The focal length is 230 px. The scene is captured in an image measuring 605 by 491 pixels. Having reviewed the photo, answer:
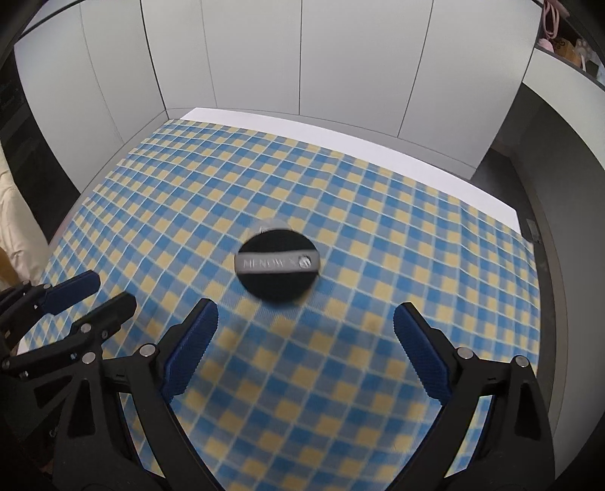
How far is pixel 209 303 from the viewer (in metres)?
0.106

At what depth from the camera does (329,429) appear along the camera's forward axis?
0.375ft

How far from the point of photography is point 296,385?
132 mm

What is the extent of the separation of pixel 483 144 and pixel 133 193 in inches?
47.51

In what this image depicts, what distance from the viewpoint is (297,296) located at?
143 millimetres

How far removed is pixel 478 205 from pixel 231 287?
11.24 inches

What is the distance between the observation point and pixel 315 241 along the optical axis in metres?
0.192

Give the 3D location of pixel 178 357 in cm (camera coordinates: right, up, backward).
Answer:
(-4.6, -4.4, -6.9)

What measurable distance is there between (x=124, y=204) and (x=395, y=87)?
95.9cm

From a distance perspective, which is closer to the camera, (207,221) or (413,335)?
(413,335)

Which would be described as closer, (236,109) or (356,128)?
(356,128)

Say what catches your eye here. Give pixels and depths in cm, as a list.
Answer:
- white table (378, 151): 26.4 cm
- round black powder puff (279, 263): 14.6 cm

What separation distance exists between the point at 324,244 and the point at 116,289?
19.5 cm

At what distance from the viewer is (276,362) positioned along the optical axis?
5.51 inches

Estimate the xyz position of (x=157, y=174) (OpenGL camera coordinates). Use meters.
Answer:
(-0.178, 0.077, -0.236)

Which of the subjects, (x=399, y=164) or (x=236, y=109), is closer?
(x=399, y=164)

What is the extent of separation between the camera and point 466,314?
15.5 centimetres

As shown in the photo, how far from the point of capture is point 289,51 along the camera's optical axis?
2.388 ft
